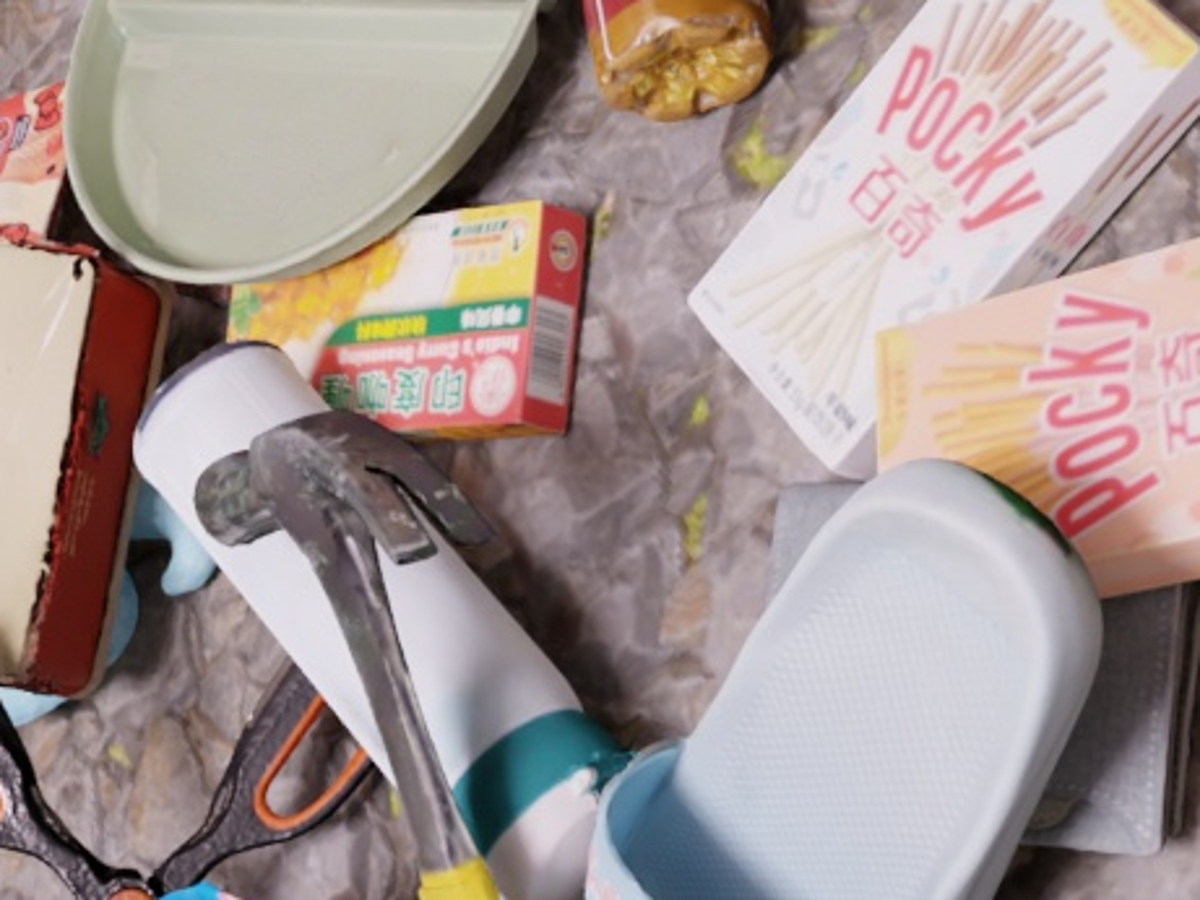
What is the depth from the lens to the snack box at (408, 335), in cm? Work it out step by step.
Edges: (225, 326), (580, 324)
Real span across the view ≈ 12.7 cm
Span in pixels = √((580 − 225)² + (326 − 324)²) = 355 px
Focal length ≈ 2390 px
Depth = focal length × real span / span in pixels = 2390 × 12.7 / 355 = 85.5 cm
